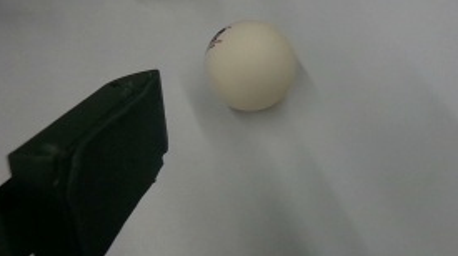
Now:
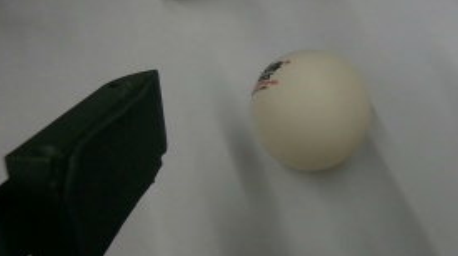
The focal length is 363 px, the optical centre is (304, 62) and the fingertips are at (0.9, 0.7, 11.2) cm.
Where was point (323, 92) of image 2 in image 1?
[259, 47]
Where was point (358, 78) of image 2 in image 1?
[285, 39]
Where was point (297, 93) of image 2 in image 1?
[238, 48]
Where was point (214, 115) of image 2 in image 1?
[178, 79]
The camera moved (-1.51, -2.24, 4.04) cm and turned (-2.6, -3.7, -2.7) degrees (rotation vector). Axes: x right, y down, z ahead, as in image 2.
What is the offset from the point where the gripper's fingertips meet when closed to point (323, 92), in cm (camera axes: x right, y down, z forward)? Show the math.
In image 1: (259, 47)
Lens distortion: small
Without the rotation = (259, 47) rotated by (2.6, 3.7, 2.7) degrees = (284, 29)
Shift in y = 29 - 92 = -63 px
Pixels from centre = 29 - 62 = -33 px
Depth = (focal length * move down - pixels from centre * move ahead) / shift = (363 * (-2.24) - (-33) * 4.04) / (-63) = (-813.12 - (-133.32)) / (-63) = -679.8 / (-63) = 10.8 cm
Right of the camera = (x - centre x) * depth / focal length = (323 - 304) * 10.8 / 363 = 0.6 cm
Down from the camera = (y - centre y) * depth / focal length = (92 - 62) * 10.8 / 363 = 0.9 cm
Offset = (right, down, depth) - fingertips = (0.6, 0.9, 10.8) - (0.9, 0.7, 11.2) = (-0.3, 0.2, -0.4) cm
Between the fingers? yes
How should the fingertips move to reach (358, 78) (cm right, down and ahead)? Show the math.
In image 1: (285, 39)
Lens distortion: small
Without the rotation = (285, 39) rotated by (2.6, 3.7, 2.7) degrees = (310, 22)
Shift in y = 22 - 78 = -56 px
Pixels from centre = 22 - 62 = -40 px
Depth = (focal length * move down - pixels from centre * move ahead) / shift = (363 * (-2.24) - (-40) * 4.04) / (-56) = (-813.12 - (-161.6)) / (-56) = -651.52 / (-56) = 11.6 cm
Right of the camera = (x - centre x) * depth / focal length = (358 - 304) * 11.6 / 363 = 1.7 cm
Down from the camera = (y - centre y) * depth / focal length = (78 - 62) * 11.6 / 363 = 0.5 cm
Offset = (right, down, depth) - fingertips = (1.7, 0.5, 11.6) - (0.9, 0.7, 11.2) = (0.8, -0.2, 0.4) cm
Between the fingers? yes
